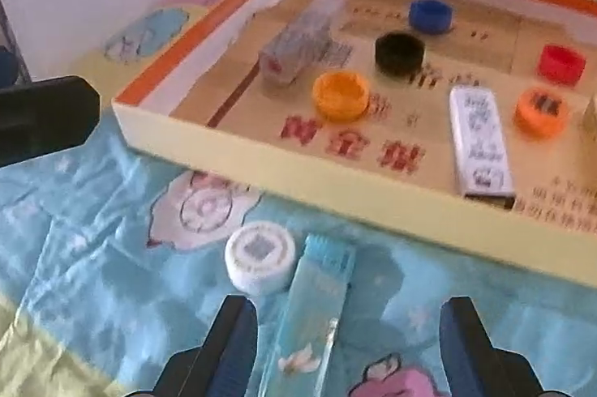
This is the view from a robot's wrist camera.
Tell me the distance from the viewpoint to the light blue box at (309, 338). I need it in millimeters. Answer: Looks like 178 millimeters.
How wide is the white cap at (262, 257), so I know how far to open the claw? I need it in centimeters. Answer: Roughly 3 centimeters.
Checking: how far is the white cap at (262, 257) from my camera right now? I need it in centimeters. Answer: 20 centimeters from the camera.
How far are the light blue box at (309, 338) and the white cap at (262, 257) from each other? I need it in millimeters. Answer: Around 40 millimeters.
